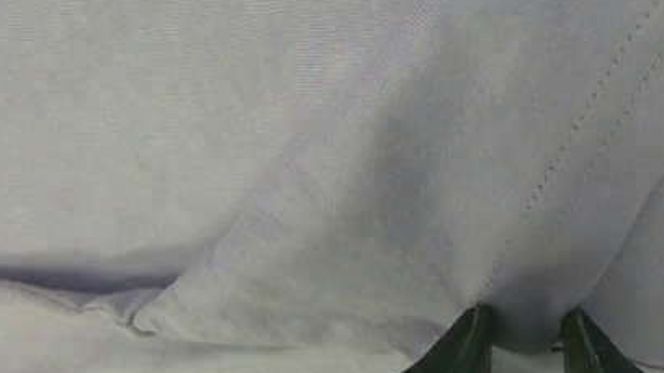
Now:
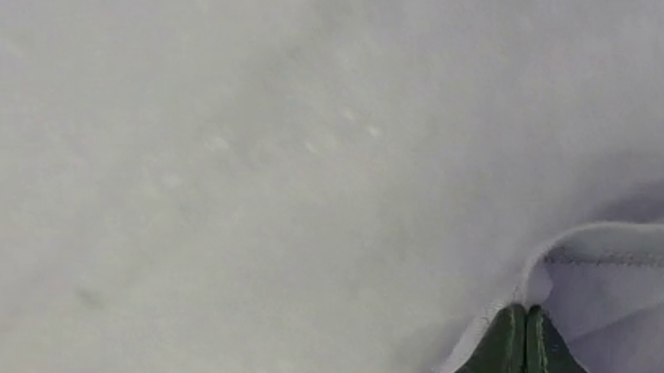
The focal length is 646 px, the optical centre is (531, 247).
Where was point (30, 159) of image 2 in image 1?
out of view
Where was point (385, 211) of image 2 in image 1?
out of view
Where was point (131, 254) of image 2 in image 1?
out of view
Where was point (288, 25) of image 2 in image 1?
out of view
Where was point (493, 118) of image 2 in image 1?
out of view
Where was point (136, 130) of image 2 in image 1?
out of view
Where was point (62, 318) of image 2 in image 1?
out of view
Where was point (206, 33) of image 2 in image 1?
out of view
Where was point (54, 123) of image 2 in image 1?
out of view
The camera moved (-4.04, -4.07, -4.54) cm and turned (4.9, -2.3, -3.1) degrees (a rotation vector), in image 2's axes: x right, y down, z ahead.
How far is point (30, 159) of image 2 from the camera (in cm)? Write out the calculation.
In image 1: out of view, so can't triangulate
Depth ≈ 20.0 cm
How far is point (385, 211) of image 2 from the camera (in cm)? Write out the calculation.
In image 1: out of view, so can't triangulate
Depth ≈ 18.3 cm
